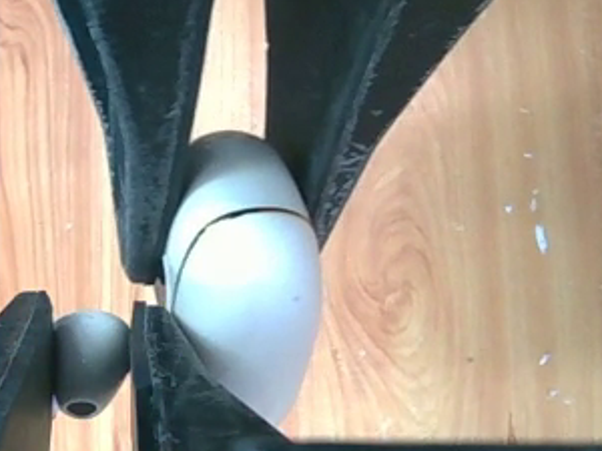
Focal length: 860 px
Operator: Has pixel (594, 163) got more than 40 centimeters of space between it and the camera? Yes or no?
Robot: No.
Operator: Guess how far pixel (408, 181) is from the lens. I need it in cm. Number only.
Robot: 30.6
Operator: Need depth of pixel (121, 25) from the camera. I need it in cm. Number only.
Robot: 10.5
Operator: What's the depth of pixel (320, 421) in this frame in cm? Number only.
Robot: 30.8
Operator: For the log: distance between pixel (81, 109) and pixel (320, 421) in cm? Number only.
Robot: 15.3
